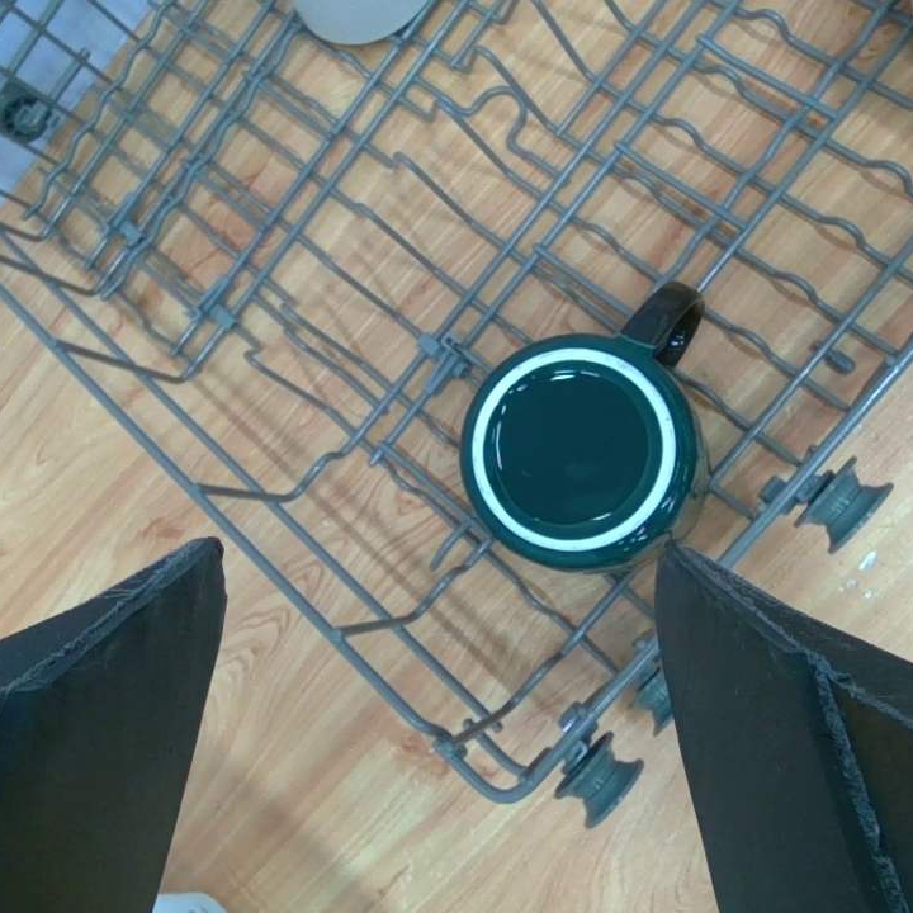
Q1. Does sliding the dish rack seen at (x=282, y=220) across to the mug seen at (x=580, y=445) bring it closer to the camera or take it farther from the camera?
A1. closer

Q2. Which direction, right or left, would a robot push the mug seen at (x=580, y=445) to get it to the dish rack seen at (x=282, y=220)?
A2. left

